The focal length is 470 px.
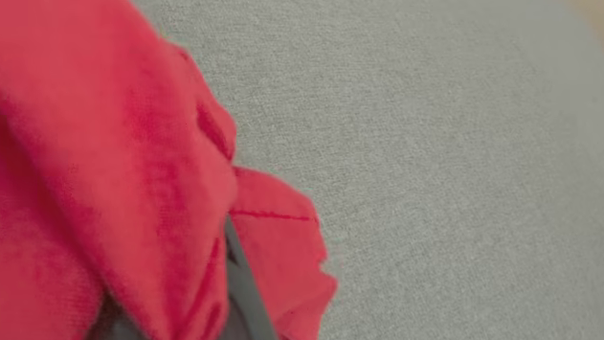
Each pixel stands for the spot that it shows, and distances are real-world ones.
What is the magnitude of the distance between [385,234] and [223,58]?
0.380ft

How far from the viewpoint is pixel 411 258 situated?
0.248m

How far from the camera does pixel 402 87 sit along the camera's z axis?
29.8cm

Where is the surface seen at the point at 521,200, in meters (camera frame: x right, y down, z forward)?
(0.133, 0.019, 0.327)

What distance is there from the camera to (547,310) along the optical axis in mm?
304

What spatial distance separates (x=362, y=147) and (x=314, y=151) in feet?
0.105

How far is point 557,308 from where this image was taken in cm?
31.1

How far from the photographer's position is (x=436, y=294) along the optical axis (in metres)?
0.250

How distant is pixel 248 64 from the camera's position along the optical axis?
0.758 feet

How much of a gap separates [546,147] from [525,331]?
0.497 feet

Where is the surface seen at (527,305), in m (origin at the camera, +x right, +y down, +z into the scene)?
(0.123, 0.075, 0.294)

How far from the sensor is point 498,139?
1.121ft

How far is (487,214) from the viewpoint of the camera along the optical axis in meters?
0.297

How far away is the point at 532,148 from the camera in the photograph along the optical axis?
0.366 m

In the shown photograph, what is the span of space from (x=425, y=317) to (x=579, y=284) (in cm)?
14.8

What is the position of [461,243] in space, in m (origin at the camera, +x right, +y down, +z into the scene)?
(0.082, 0.039, 0.274)

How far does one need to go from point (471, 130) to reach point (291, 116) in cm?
14.2

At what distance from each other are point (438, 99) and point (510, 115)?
0.265 ft
